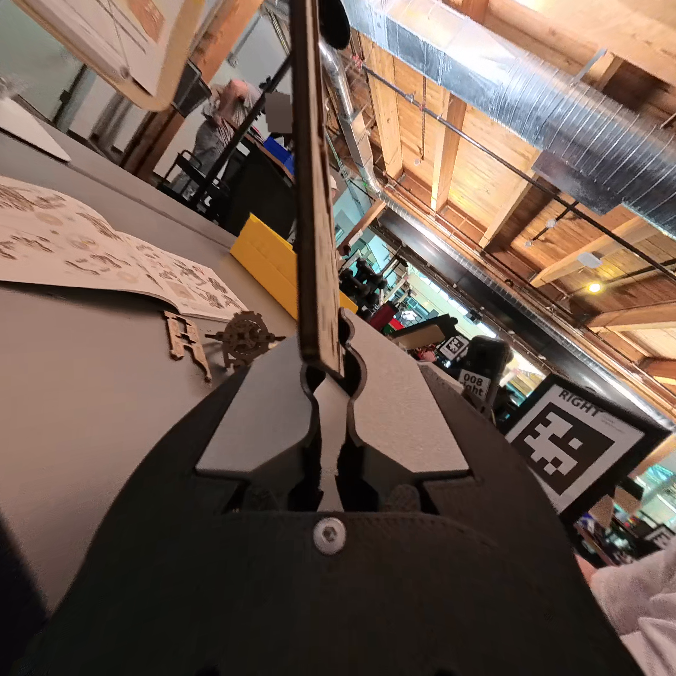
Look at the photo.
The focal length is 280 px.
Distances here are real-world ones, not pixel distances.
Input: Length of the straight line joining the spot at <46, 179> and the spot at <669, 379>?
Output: 7114 mm.
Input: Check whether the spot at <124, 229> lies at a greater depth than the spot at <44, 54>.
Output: No.
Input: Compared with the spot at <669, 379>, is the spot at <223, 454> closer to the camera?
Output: Yes.
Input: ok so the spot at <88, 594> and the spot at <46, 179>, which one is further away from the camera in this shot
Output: The spot at <46, 179>.
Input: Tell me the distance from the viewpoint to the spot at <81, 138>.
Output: 3184 mm.
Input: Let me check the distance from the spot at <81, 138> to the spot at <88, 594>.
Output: 4789 mm.
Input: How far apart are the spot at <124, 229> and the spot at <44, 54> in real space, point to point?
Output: 4478 mm.
